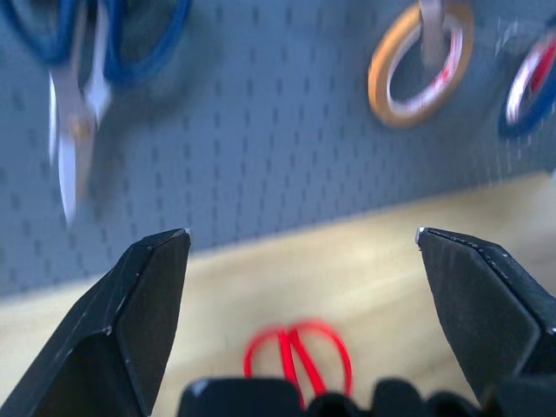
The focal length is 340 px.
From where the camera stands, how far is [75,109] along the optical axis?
18.1 centimetres

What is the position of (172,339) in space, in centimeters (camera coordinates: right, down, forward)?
(-2.6, 3.3, 8.6)

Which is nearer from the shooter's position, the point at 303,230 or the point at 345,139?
the point at 345,139

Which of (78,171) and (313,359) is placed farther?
(313,359)

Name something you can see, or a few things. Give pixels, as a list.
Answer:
- yellow roll (421, 61)

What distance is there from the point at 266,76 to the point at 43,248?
0.733 ft

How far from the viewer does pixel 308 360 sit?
0.28 meters

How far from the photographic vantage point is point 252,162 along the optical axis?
0.30m

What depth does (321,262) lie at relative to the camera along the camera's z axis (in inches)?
14.53

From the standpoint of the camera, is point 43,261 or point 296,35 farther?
point 43,261

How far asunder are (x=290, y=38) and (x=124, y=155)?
143mm

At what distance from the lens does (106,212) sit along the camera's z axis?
0.893 ft

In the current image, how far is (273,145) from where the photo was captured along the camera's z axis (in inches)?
11.59

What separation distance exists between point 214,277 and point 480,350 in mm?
289

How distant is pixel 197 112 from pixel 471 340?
0.22 meters

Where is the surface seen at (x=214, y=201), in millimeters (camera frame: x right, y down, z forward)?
(-57, -7, 312)

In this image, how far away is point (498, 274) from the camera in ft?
0.23

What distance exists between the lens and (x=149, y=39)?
0.651ft
